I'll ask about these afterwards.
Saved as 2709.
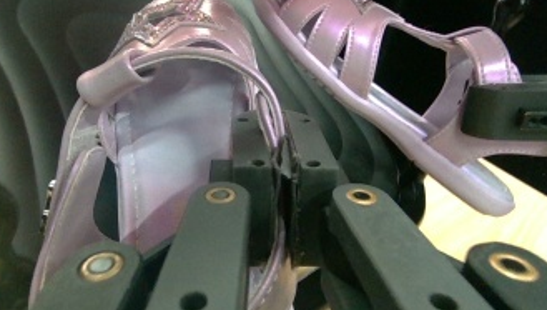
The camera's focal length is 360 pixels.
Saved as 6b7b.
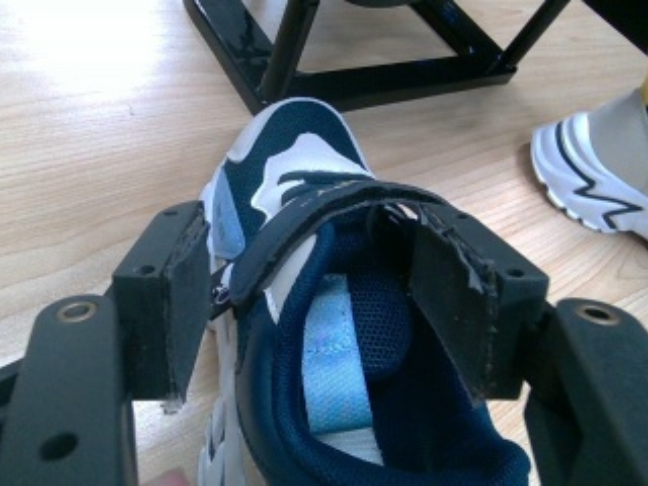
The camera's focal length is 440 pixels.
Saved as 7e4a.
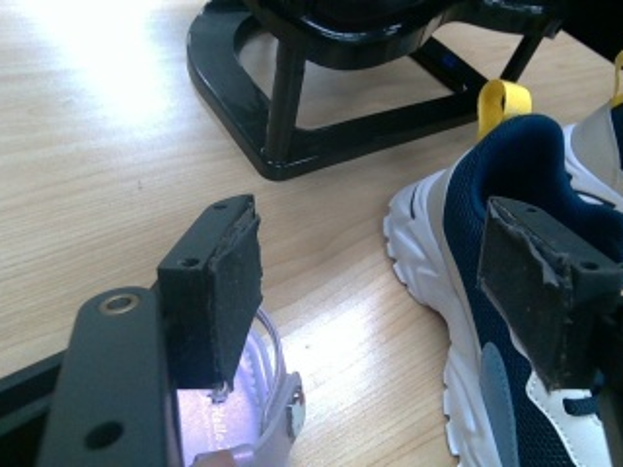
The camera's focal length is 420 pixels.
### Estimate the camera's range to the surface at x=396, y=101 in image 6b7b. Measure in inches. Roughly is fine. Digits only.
13

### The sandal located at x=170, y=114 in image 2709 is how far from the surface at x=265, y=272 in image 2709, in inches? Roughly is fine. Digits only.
3

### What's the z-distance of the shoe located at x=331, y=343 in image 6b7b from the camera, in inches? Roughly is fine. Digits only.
6

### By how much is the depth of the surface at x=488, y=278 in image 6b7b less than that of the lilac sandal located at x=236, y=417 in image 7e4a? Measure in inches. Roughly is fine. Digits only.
4

